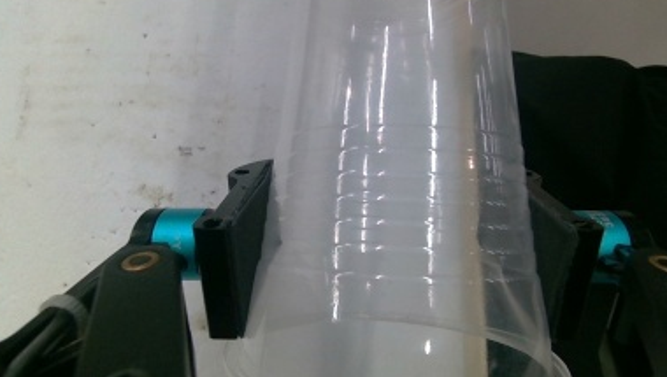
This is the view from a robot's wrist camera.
Compare the depth of point (232, 256) and point (18, 37). Which is farther?
Point (18, 37) is the farther one.
Find the distance between point (48, 20) and the camera. Use cm.
Maybe 24.5 centimetres.
How far away does point (160, 149) sit from the point where this was shot in cm?
Point (160, 149) sits about 22.8 centimetres away.
